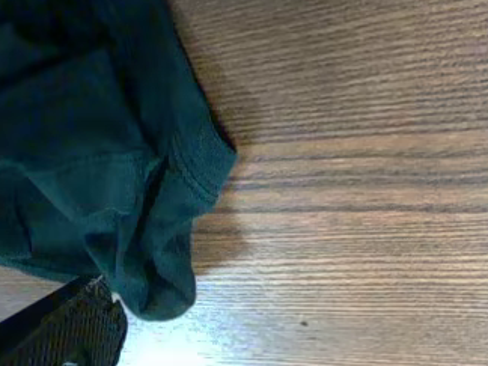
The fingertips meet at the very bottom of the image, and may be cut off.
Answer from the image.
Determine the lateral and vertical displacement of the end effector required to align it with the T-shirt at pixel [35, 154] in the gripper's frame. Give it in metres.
Left 0.100 metres, up 0.008 metres.
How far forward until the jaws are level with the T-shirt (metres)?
About 0.090 metres.
